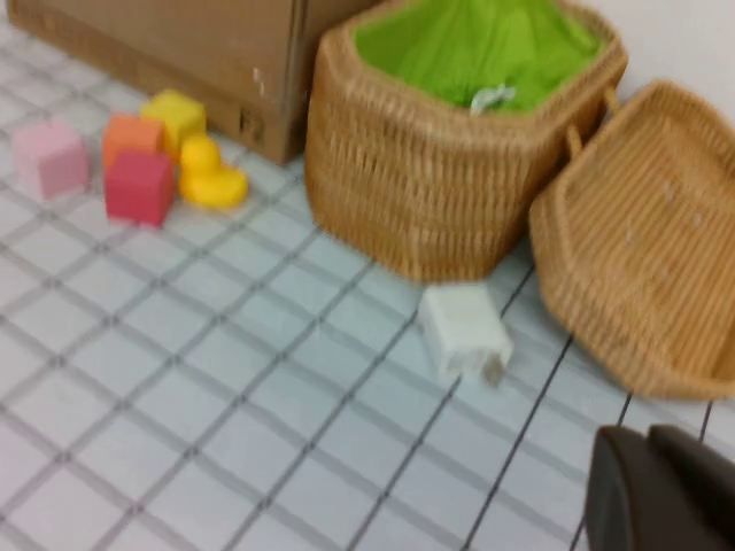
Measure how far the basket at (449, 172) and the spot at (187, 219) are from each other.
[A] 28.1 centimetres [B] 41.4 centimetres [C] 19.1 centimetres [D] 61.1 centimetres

[C] 19.1 centimetres

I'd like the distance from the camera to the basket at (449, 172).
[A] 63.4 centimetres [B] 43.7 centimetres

[B] 43.7 centimetres

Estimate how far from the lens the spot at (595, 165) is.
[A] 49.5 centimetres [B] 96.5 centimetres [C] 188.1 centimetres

[A] 49.5 centimetres

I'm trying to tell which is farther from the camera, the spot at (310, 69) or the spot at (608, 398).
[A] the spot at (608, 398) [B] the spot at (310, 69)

[B] the spot at (310, 69)

